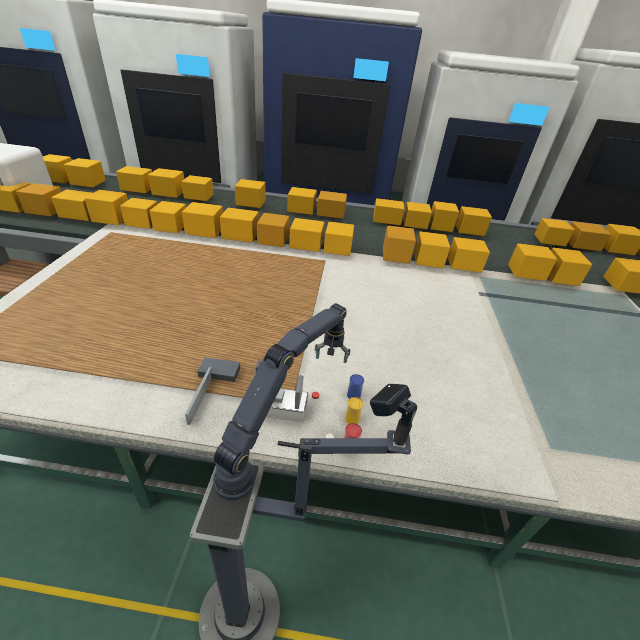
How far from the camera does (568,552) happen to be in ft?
6.009

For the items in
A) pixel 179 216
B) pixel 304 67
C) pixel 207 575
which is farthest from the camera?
pixel 304 67

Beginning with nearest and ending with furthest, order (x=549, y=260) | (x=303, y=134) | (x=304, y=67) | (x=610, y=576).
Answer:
(x=610, y=576) < (x=549, y=260) < (x=304, y=67) < (x=303, y=134)

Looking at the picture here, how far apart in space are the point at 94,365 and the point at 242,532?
1.181 meters

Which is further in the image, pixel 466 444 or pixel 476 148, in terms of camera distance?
pixel 476 148

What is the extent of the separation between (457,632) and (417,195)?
13.977ft

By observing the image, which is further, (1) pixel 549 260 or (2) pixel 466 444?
(1) pixel 549 260

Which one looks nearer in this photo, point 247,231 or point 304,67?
point 247,231

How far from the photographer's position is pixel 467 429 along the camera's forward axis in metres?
1.688

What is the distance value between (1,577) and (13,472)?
58.7 centimetres

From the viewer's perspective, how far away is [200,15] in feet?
12.674

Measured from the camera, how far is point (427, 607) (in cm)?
181.0

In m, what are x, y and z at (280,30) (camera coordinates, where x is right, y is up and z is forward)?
(-0.425, 3.111, 4.032)

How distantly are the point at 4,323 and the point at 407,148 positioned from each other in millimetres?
5989

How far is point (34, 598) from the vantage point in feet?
5.638

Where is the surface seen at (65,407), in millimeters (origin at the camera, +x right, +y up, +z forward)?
(-1094, -376, 1612)

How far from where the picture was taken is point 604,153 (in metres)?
4.309

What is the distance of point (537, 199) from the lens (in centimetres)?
478.9

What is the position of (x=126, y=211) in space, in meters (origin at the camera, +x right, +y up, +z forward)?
(-1.497, 0.840, 2.903)

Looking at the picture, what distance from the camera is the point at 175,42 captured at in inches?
159.37

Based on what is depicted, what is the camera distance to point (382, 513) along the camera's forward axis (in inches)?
84.59

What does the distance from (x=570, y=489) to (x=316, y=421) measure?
1.058 m

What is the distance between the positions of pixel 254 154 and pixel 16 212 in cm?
324.6
